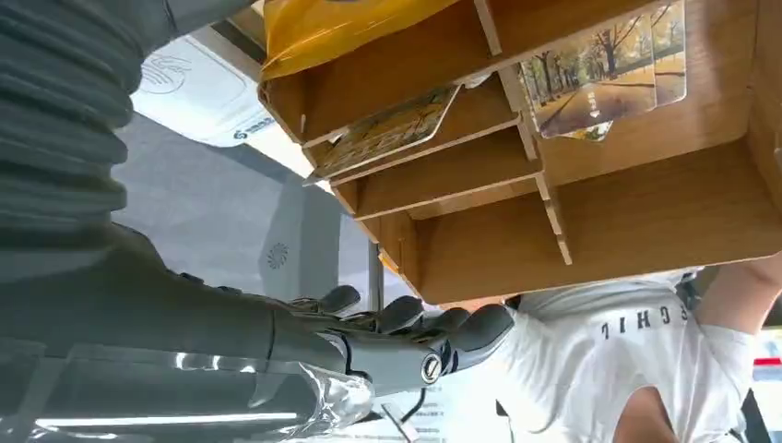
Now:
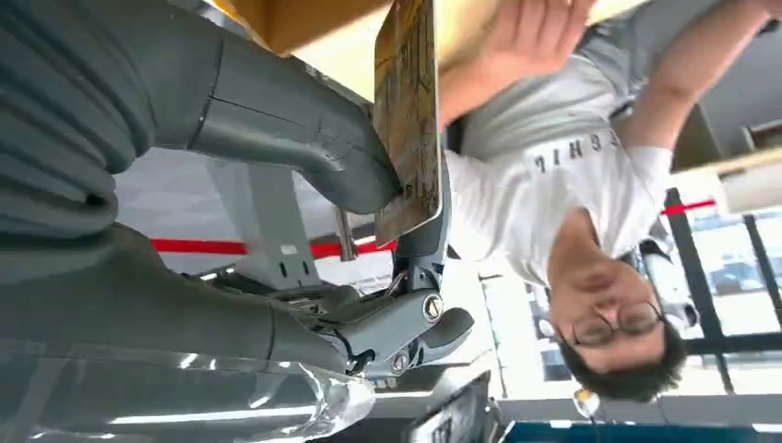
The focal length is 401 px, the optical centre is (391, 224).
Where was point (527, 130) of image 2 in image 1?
[591, 295]
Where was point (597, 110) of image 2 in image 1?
[664, 281]
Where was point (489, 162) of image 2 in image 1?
[551, 325]
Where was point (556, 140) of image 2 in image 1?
[623, 309]
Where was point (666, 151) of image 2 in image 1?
[751, 337]
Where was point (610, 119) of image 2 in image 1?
[677, 290]
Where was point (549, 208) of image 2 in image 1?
[614, 382]
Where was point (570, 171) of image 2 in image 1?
[637, 341]
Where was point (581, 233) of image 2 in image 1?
[650, 412]
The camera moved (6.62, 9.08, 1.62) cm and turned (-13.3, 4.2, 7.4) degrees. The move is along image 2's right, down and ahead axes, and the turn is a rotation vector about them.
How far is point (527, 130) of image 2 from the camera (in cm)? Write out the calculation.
Same point in image 1: (591, 295)
Lens distortion: small
Without the rotation = (591, 295) rotated by (13.3, -4.2, -7.4) degrees = (556, 177)
Parallax in y = 177 - 130 = 47 px
Pixels from centre = 177 - 224 = -47 px
Depth = (focal length * move down - pixels from centre * move ahead) / parallax = (401 * 9.08 - (-47) * 1.62) / 47 = (3641.08 - (-76.14)) / 47 = 3717.22 / 47 = 79.1 cm
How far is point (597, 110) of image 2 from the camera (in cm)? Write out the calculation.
Same point in image 1: (664, 281)
Lens distortion: small
Without the rotation = (664, 281) rotated by (13.3, -4.2, -7.4) degrees = (623, 155)
Parallax in y = 155 - 110 = 45 px
Pixels from centre = 155 - 224 = -69 px
Depth = (focal length * move down - pixels from centre * move ahead) / parallax = (401 * 9.08 - (-69) * 1.62) / 45 = (3641.08 - (-111.78)) / 45 = 3752.86 / 45 = 83.4 cm
